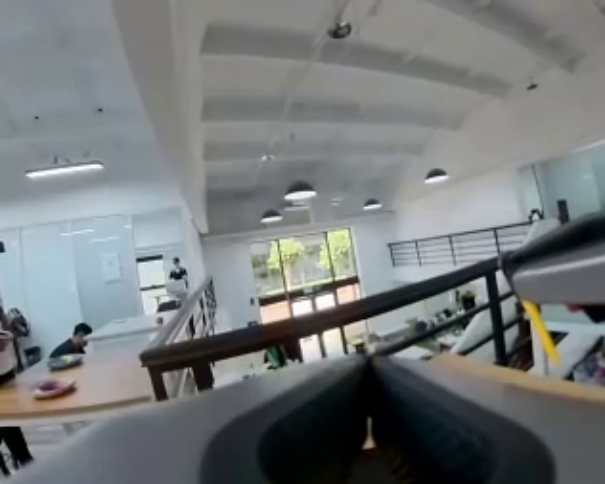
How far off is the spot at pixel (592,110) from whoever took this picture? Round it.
Approx. 311 centimeters
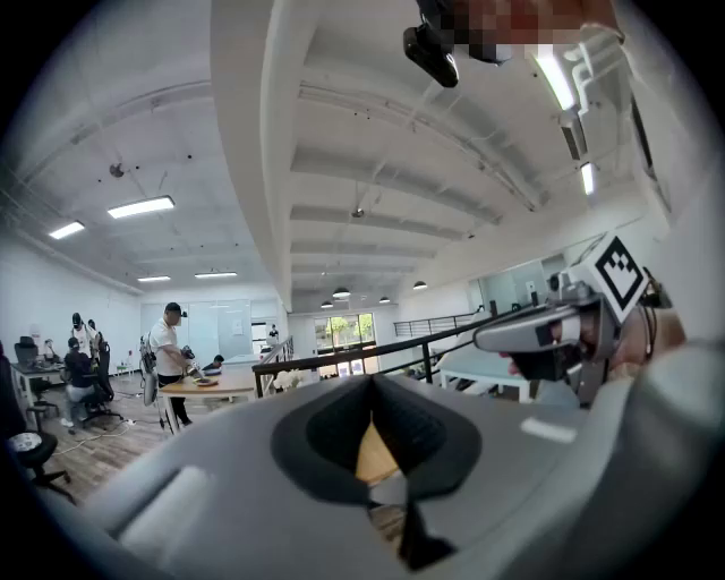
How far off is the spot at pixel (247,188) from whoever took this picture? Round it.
Approx. 89 centimeters
